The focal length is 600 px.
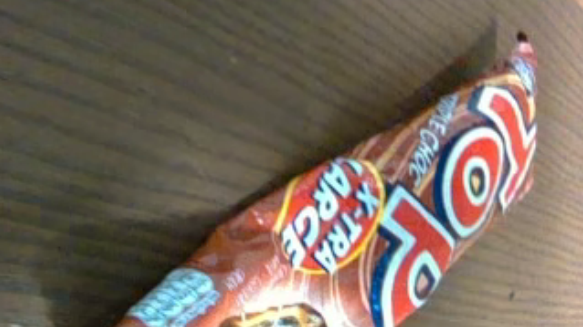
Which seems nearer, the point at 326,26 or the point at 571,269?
the point at 326,26

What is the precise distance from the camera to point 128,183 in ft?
0.37

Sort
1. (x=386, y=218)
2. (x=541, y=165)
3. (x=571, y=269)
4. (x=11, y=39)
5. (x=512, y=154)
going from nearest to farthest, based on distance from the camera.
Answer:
(x=11, y=39) → (x=386, y=218) → (x=512, y=154) → (x=541, y=165) → (x=571, y=269)

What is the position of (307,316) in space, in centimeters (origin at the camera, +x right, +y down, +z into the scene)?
(0.3, 3.4, 13.5)

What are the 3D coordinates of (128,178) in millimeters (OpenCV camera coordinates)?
(-32, 3, 112)

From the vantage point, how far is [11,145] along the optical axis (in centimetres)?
9.3

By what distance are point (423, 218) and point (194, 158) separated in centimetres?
6.1

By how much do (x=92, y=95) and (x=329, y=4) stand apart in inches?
2.68

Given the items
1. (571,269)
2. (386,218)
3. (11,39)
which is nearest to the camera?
(11,39)

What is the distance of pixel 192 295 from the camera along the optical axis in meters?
0.11

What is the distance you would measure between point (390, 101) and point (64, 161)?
0.329ft

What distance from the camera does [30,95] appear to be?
0.308ft

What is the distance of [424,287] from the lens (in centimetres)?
15.1

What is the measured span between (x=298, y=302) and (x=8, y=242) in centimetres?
6.7

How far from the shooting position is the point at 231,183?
13.3 cm

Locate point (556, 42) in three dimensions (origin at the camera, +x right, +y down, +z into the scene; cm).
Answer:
(10.1, -4.7, 25.4)

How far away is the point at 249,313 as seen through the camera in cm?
12.1

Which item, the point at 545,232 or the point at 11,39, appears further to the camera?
the point at 545,232

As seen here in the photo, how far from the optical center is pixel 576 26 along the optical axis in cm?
26.6

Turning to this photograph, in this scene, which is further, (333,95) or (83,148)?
(333,95)

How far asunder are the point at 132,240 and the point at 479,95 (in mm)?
107

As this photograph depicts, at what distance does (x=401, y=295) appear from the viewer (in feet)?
0.48

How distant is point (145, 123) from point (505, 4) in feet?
0.49
